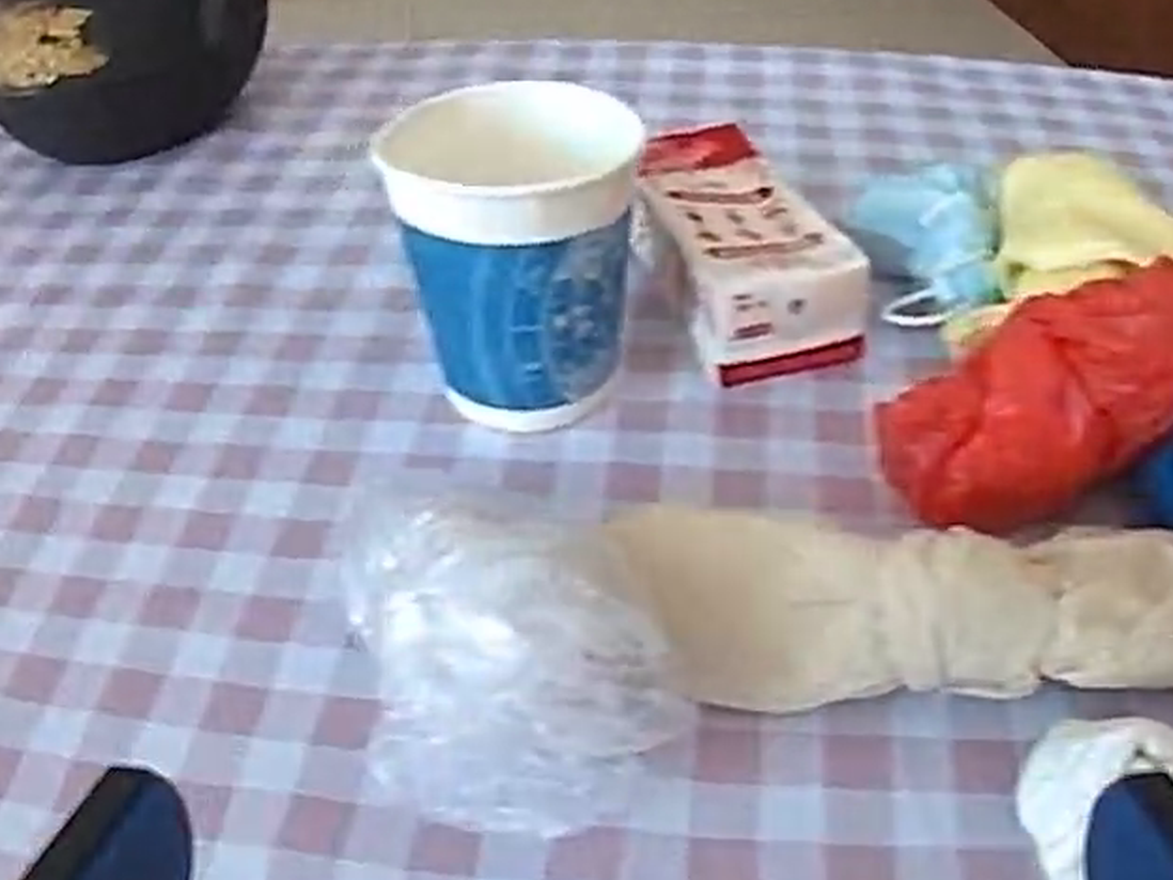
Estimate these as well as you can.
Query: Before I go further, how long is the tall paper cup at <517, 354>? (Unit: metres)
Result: It measures roughly 0.100 meters.
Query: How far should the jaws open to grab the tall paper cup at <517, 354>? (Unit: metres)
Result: I'd say 0.060 meters.
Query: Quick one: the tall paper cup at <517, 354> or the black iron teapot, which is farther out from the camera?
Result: I'd go with the black iron teapot.
